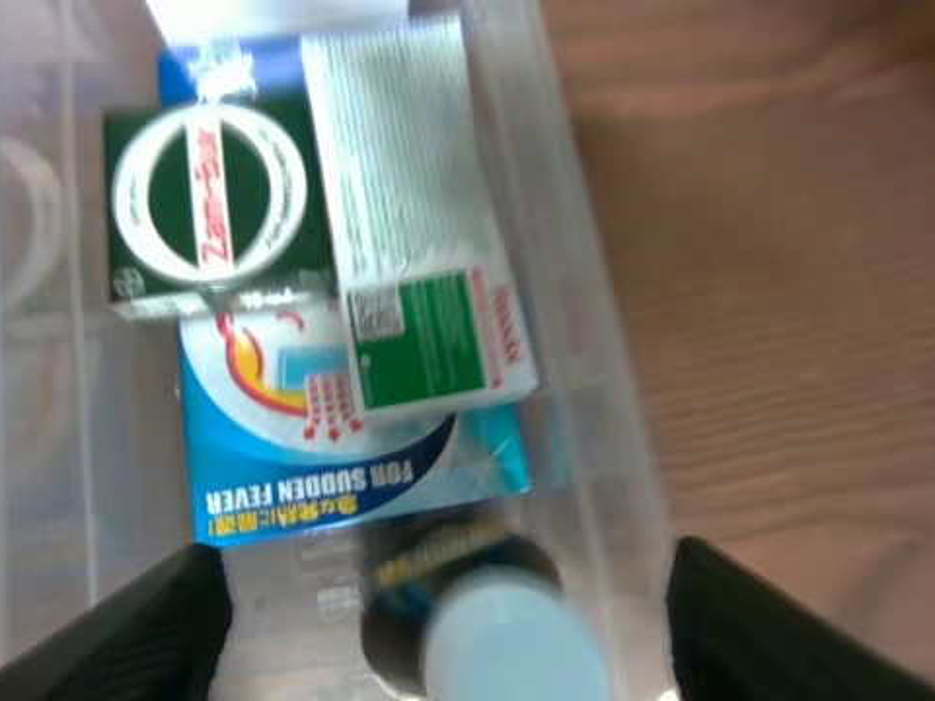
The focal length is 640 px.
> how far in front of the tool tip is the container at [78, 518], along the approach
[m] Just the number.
0.096
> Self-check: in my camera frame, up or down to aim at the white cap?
down
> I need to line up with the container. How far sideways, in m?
left: 0.119
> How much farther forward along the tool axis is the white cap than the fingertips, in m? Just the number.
0.017
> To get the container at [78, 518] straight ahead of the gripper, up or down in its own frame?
down
